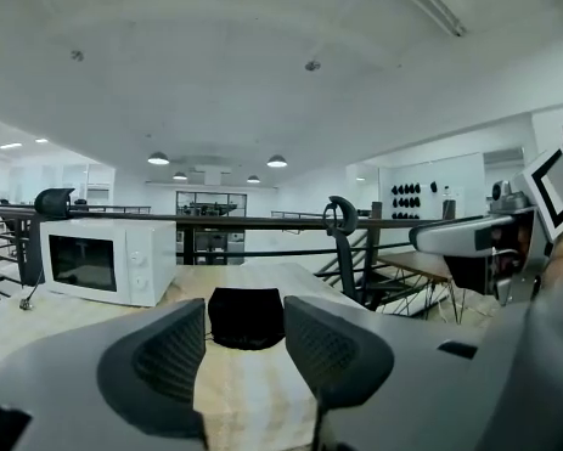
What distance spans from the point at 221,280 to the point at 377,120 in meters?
3.652

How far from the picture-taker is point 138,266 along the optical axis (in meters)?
0.406

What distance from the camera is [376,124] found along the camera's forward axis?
299.7cm

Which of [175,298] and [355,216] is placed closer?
[175,298]

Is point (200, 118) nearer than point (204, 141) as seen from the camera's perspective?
Yes

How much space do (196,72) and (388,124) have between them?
3417 mm

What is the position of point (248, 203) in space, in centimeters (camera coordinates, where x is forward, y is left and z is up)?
(753.8, 136.3, 91.9)

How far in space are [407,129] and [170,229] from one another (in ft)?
11.564

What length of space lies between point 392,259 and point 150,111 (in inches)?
187.46

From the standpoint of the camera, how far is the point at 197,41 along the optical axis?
65.12 inches

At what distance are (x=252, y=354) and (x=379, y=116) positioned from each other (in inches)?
149.75

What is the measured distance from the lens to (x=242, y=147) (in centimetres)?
530.9

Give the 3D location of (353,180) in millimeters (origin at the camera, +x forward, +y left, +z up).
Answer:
(4351, -1764, 1062)

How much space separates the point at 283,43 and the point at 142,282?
3170 millimetres

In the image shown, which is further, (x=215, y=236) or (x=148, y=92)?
(x=215, y=236)

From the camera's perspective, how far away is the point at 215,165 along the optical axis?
19.754ft

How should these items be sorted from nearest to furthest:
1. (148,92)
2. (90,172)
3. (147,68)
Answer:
(147,68) → (148,92) → (90,172)

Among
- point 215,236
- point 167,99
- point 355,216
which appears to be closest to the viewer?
point 355,216

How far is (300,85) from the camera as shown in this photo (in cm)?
286.3

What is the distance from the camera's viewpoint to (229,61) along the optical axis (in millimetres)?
2148

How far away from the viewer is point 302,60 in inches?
88.98

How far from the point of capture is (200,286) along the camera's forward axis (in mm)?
671

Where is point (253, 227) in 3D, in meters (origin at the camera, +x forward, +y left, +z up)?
(1.124, 0.171, -0.016)
